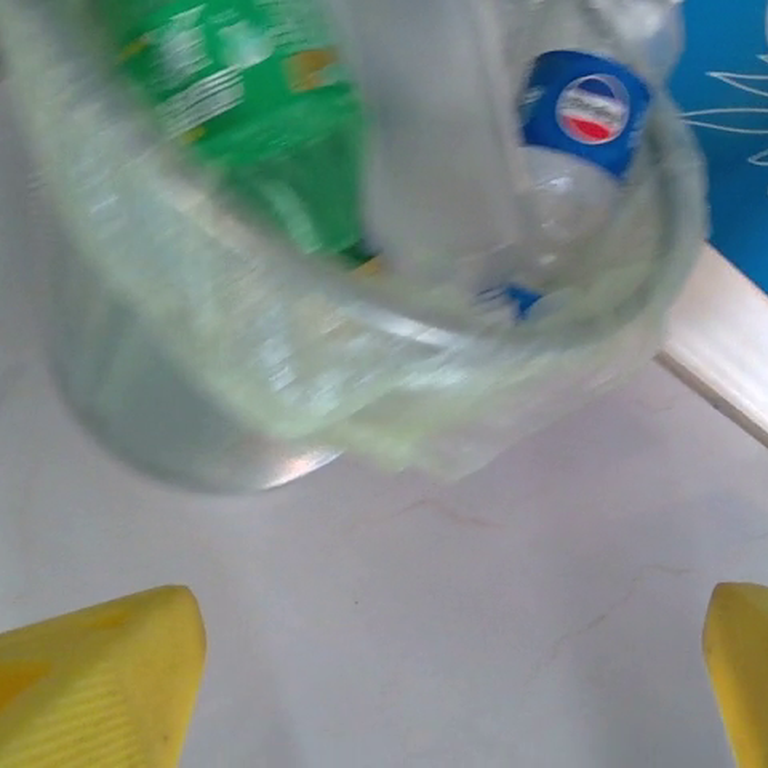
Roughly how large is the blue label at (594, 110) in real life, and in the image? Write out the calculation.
True span ~ 5.2 cm
Edge pixels: (525, 86), (642, 128)
Span in the image = sqrt((642 - 525)**2 + (128 - 86)**2) = 124 px
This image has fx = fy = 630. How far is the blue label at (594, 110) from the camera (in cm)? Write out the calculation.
Depth = focal length * true span / span in the image = 630 * 5.2 / 124 = 26.4 cm
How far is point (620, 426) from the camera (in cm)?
63.3
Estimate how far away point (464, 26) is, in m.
0.207
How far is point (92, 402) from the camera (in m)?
0.352
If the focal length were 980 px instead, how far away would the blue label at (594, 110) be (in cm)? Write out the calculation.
Depth = focal length * true span / span in the image = 980 * 5.2 / 124 = 41.1 cm
